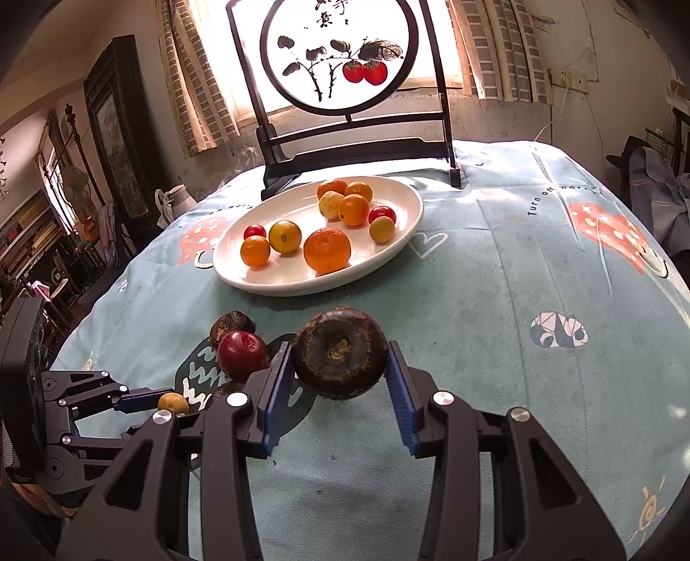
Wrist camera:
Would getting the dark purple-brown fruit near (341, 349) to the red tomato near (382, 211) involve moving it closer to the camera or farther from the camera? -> Farther
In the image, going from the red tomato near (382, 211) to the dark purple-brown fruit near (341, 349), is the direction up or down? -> Down
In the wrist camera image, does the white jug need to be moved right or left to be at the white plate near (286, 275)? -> Right
